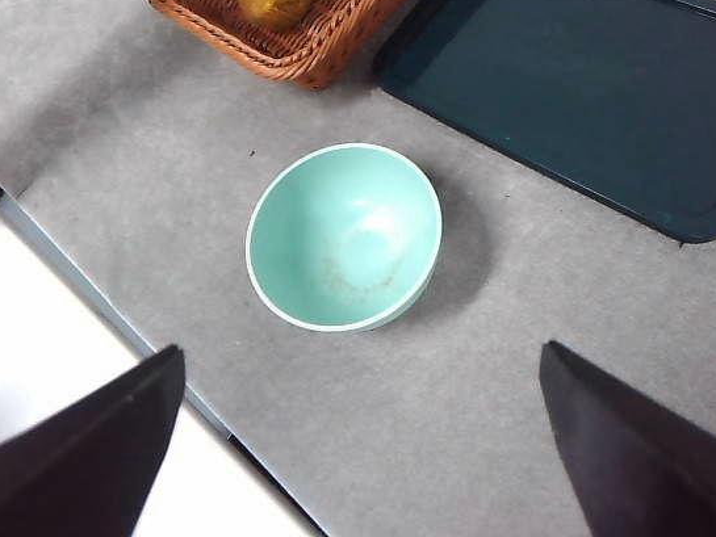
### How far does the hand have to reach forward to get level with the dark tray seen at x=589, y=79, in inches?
11.9

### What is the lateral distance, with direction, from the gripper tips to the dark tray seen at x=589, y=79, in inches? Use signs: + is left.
-6.0

